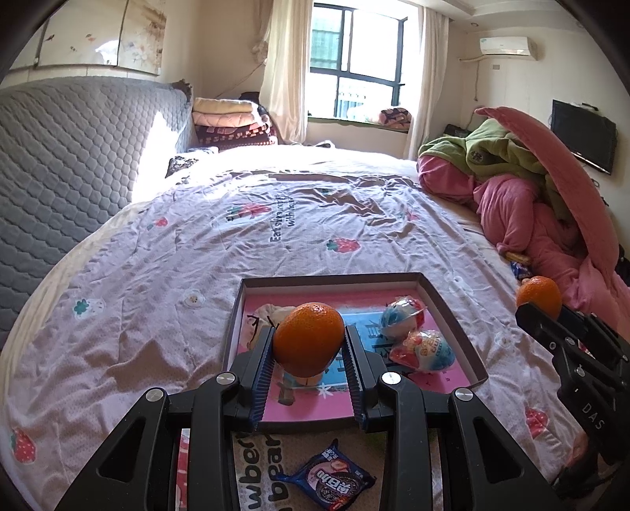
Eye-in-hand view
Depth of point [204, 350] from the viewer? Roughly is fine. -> 28 cm.
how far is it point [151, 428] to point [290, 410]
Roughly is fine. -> 21 cm.
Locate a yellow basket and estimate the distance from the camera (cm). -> Not visible.
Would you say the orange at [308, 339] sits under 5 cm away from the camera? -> No.
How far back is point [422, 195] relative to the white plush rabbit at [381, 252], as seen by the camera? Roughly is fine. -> Not in this picture.
